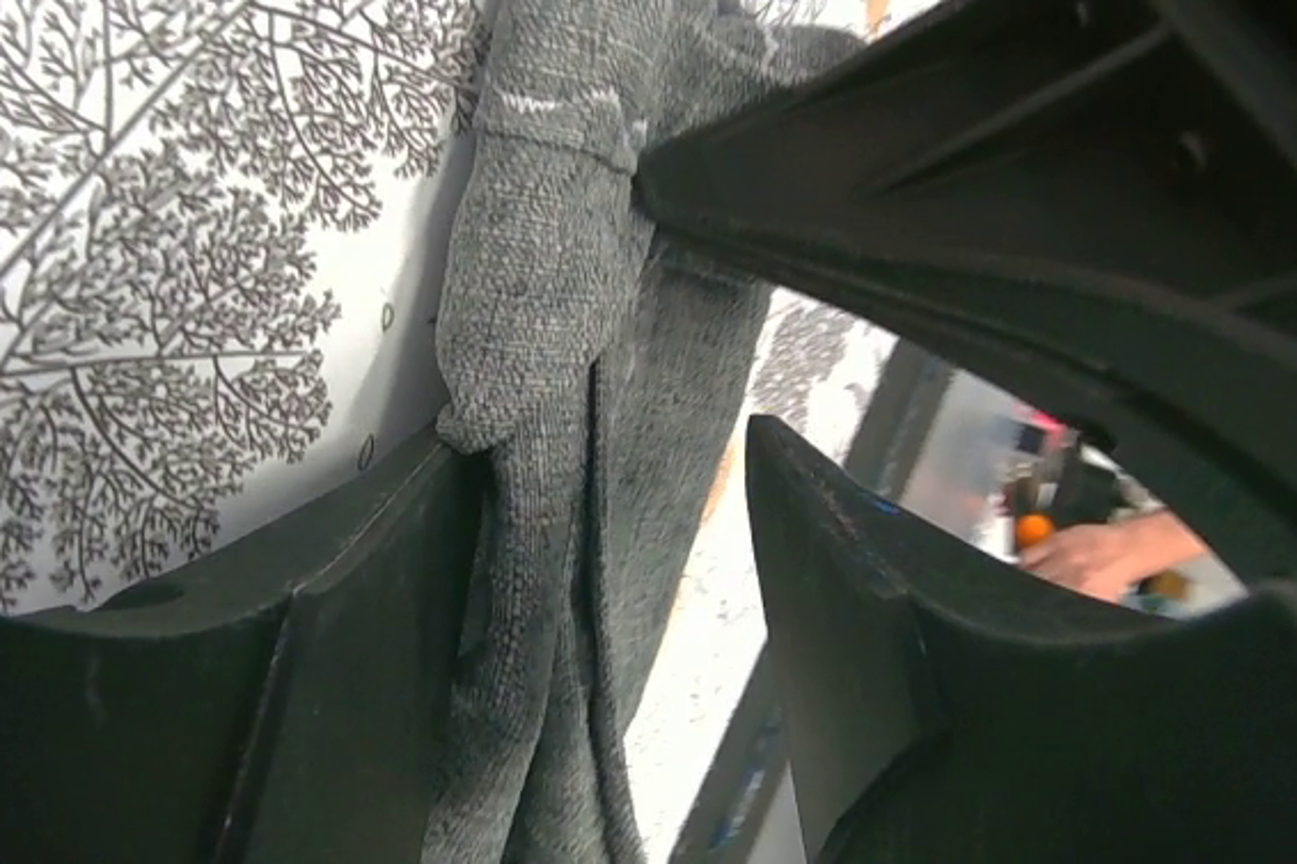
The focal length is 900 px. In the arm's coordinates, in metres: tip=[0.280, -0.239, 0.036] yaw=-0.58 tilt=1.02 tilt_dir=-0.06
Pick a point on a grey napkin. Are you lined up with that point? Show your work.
Grey napkin: at (592, 347)
Where the gripper would land if lowered straight down: (608, 430)
Error right in the image ≈ -0.002 m
Error up in the image ≈ 0.016 m
Image right, in the arm's axes = (cos(yaw), sin(yaw)) = (cos(-0.58), sin(-0.58)) = (0.836, -0.548)
Image up, in the arm's axes = (-sin(yaw), cos(yaw)) = (0.548, 0.836)
Move = error right * image right + error up * image up = -0.002 * (0.836, -0.548) + 0.016 * (0.548, 0.836) = (0.007, 0.014) m
New position = tip + move = (0.280, -0.239) + (0.007, 0.014) = (0.287, -0.225) m
Distance to move = sqrt(0.007^2 + 0.014^2) = 0.016 m
Lined up (within 0.02 m)? 0.016 < 0.02, so yes
